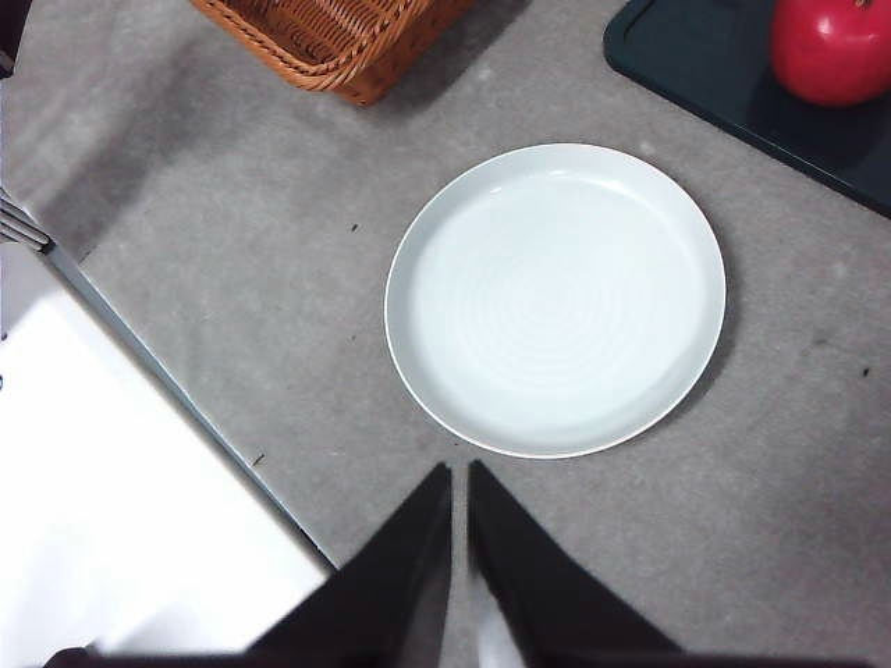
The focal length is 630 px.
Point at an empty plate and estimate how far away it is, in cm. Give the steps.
Pixel: (416, 280)
Edge pixels: (384, 301), (724, 301)
Size in pixels = 724 - 384 = 340 px
Real size: about 18.5 cm
Depth = focal length * real size / size in pixels = 630 * 18.5 / 340 = 34.3 cm
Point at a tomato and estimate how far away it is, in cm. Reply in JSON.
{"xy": [833, 48], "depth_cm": 30.4}
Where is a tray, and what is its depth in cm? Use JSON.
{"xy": [696, 57], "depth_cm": 38.5}
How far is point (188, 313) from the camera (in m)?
0.43
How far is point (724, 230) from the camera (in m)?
0.35
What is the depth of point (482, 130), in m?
0.41
